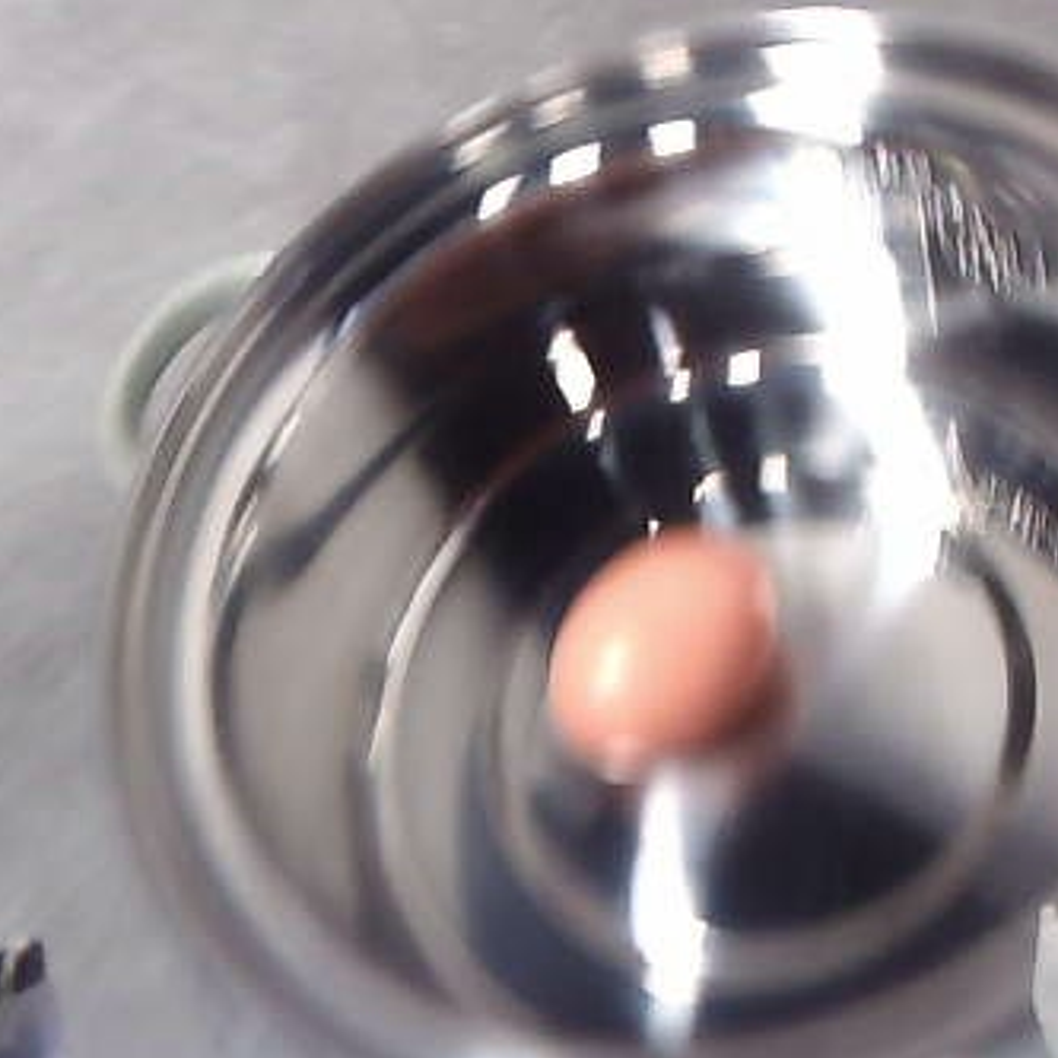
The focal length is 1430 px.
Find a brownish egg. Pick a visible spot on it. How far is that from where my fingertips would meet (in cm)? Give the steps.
Where the fingertips would meet: pixel (560, 980), depth ≈ 13.4 cm
Brownish egg: pixel (668, 643), depth ≈ 30.9 cm
Ahead = object depth − fingertip depth = 30.9 − 13.4 = 17.5 cm
Right of the fingertips ≈ 2.3 cm
Down from the fingertips ≈ -3.9 cm
Straight-line distance = √(ahead² + right² + down²) = √(17.5² + 2.3² + (-3.9)²) = 18.1 cm
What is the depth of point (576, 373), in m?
0.356
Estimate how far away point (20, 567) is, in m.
0.497
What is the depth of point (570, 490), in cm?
37.1
